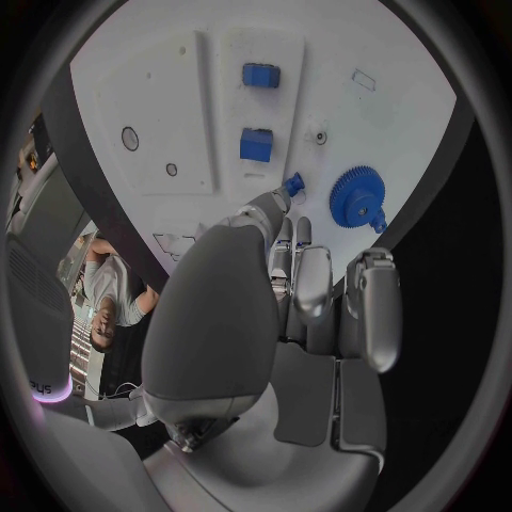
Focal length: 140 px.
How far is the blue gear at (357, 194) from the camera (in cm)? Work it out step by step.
Physical size ≈ 5.0 cm
Opposite edges: (357, 166), (357, 226)
Size in the image = 226 - 166 = 60 px
Depth = focal length · physical size / size in the image = 140 · 5.0 / 60 = 11.7 cm
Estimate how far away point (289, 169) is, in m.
0.119
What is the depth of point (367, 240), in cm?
17.1
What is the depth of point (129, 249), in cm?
24.5
